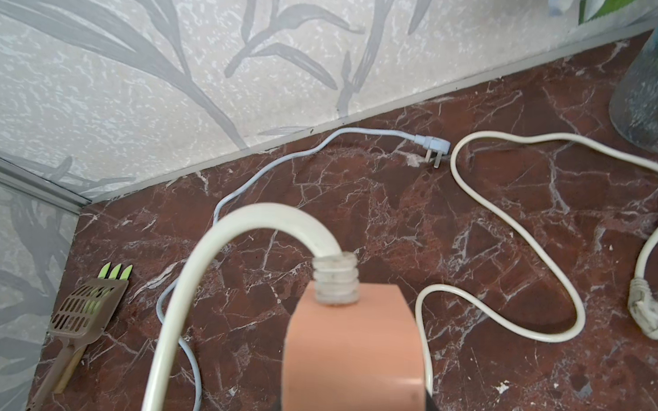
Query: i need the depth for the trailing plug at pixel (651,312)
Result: 11 inches
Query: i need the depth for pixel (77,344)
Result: 19 inches
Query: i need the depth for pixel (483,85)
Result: 18 inches
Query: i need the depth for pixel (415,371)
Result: 3 inches
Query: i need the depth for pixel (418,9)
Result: 16 inches
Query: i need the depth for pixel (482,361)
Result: 13 inches
